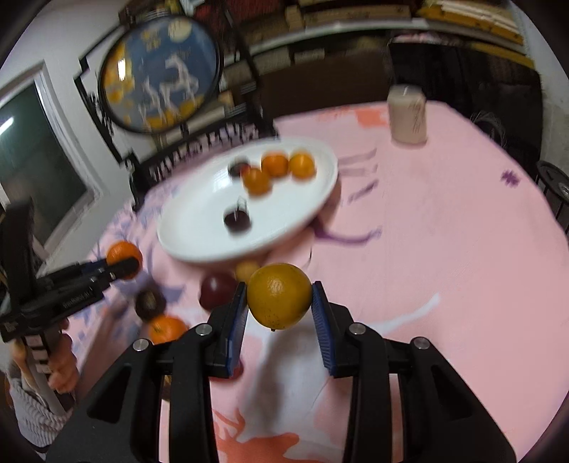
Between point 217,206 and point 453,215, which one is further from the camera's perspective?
point 217,206

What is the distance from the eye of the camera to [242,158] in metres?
0.36

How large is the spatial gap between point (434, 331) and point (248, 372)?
0.14m

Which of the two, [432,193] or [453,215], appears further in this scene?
[432,193]

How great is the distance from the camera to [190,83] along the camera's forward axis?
36.2 cm

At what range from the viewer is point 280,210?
25.8 cm

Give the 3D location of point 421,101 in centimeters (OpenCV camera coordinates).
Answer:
(20.8, -19.5, 23.3)

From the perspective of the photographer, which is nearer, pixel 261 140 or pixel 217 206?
pixel 217 206

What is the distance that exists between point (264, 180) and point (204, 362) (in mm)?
244

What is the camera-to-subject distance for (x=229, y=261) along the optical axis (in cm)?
22.4

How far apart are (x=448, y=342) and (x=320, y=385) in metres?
0.10

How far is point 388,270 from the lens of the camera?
16.5 cm

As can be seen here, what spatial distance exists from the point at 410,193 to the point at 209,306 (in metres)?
0.24

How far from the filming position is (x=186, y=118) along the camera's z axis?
16.15 inches

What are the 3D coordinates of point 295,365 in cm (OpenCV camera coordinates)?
(1.0, 9.5, 13.6)

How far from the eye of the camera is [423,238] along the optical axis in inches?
6.69

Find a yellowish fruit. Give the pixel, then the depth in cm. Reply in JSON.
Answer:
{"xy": [279, 296], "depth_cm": 10.6}

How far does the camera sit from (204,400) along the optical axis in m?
0.04
